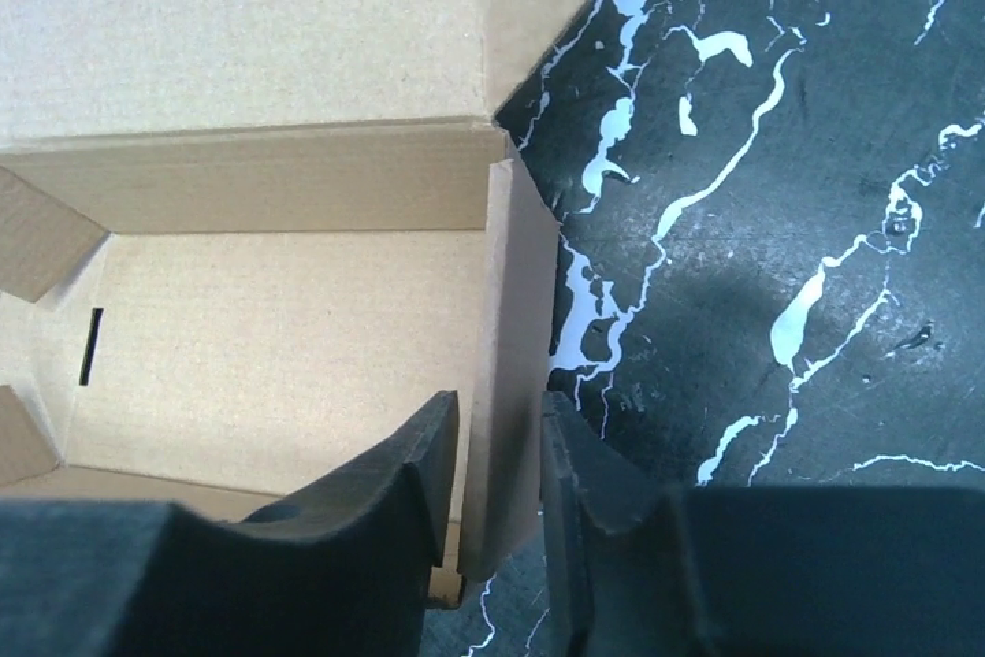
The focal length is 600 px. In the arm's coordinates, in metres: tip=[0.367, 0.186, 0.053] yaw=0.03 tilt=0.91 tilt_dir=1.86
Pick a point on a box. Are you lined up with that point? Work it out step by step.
Box: at (253, 229)
Spot straight below the gripper: (495, 404)
Offset right in the image ≈ -0.099 m
Offset up in the image ≈ 0.054 m
Image right, in the arm's axes = (cos(yaw), sin(yaw)) = (cos(0.03), sin(0.03)) = (1.000, 0.030)
Image up, in the arm's axes = (-sin(yaw), cos(yaw)) = (-0.030, 1.000)
Move = offset right × image right + offset up × image up = -0.099 × (1.000, 0.030) + 0.054 × (-0.030, 1.000) = (-0.101, 0.051) m
New position = tip + move = (0.367, 0.186) + (-0.101, 0.051) = (0.266, 0.237) m
Distance to move = √((-0.101)² + 0.051²) = 0.113 m
Lined up (within 0.02 m)? 0.113 ≥ 0.02, so no
